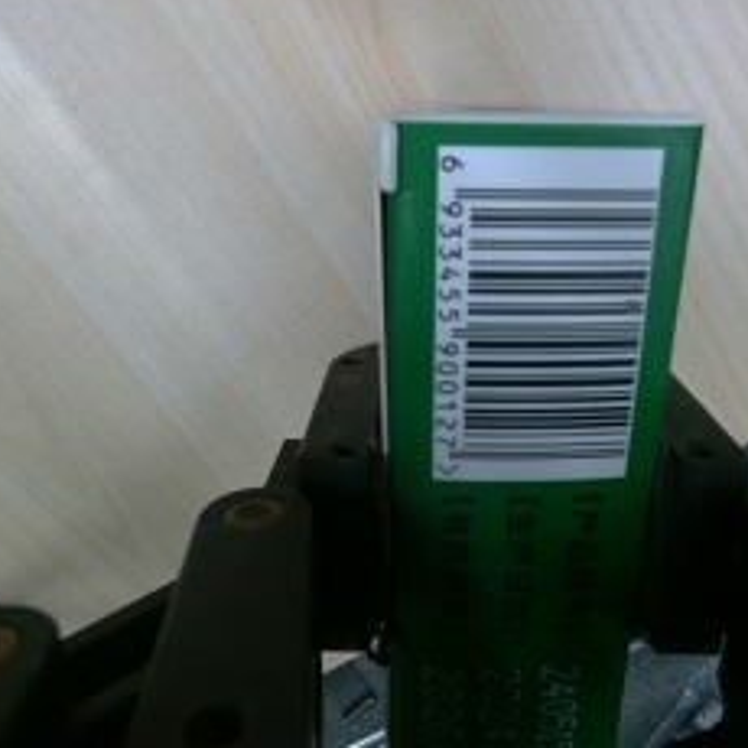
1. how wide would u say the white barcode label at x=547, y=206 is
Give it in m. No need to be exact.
0.02 m.
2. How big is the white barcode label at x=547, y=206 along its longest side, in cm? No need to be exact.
3 cm.
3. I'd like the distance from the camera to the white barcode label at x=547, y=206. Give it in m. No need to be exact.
0.07 m.
